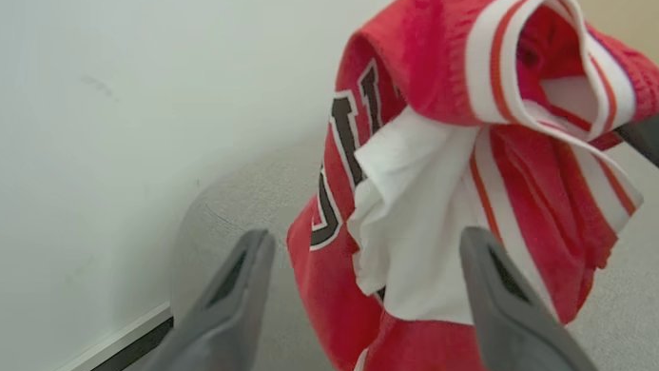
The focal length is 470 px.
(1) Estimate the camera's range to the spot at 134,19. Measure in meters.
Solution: about 0.554m
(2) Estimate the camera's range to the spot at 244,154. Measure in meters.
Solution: about 0.788m
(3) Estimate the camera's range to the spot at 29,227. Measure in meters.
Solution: about 0.530m
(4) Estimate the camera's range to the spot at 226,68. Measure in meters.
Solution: about 0.693m
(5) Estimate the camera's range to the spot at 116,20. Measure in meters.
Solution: about 0.538m
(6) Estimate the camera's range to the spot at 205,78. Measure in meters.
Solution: about 0.670m
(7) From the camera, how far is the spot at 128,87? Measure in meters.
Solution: about 0.577m
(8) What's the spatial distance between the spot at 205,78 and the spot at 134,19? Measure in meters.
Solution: about 0.133m
